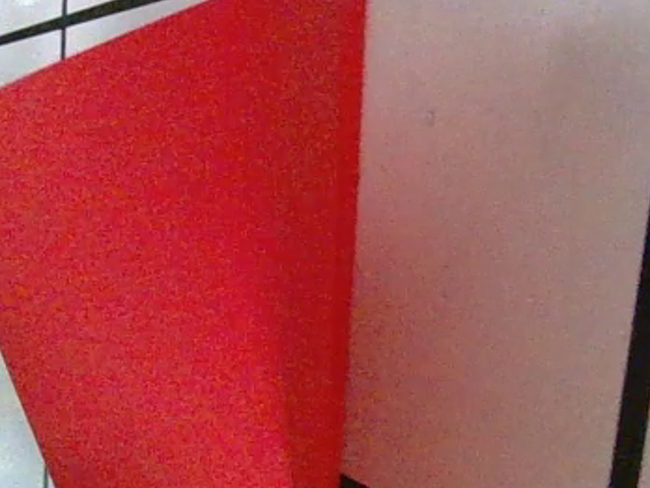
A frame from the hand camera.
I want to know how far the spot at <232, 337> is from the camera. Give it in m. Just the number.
0.122

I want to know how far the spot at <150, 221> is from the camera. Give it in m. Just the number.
0.123

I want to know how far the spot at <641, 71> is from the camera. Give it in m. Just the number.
0.096

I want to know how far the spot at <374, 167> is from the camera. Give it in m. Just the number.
0.132

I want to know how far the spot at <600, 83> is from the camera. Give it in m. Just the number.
0.101

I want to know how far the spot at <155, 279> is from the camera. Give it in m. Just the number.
0.125

